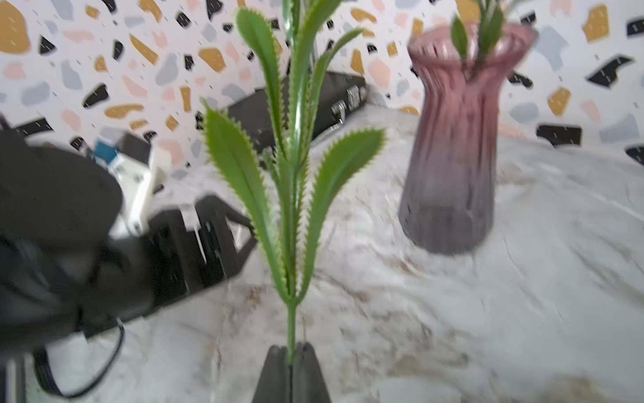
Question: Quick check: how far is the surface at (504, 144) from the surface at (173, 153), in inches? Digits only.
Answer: 24.4

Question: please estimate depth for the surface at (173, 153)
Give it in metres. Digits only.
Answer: 0.616

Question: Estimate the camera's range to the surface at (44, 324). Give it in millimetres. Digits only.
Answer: 154

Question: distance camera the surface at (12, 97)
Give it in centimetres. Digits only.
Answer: 41.1

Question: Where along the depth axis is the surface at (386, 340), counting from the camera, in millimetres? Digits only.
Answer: 310

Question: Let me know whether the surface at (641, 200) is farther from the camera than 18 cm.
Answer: yep

